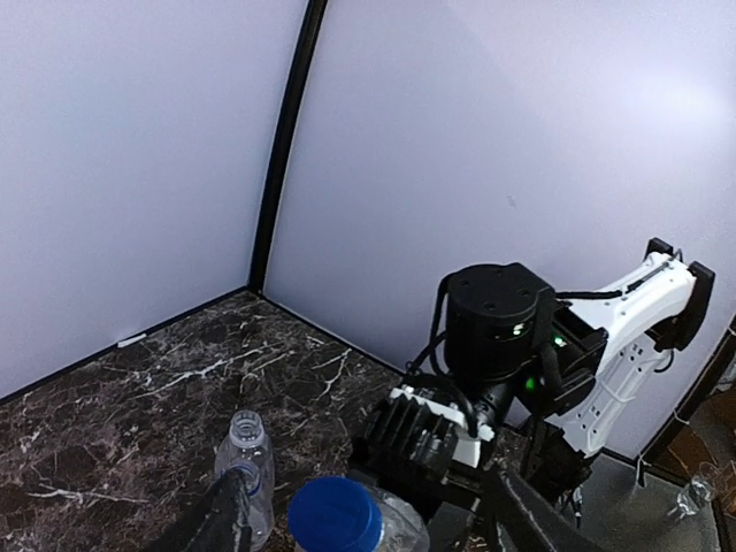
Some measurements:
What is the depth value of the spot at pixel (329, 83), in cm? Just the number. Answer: 76.4
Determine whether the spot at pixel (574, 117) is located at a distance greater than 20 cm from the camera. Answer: yes
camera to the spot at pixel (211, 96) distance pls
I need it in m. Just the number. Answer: 0.627
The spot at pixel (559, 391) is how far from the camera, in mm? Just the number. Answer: 253
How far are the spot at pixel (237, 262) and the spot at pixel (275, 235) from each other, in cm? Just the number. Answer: 11.4
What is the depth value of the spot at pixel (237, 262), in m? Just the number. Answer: 0.913
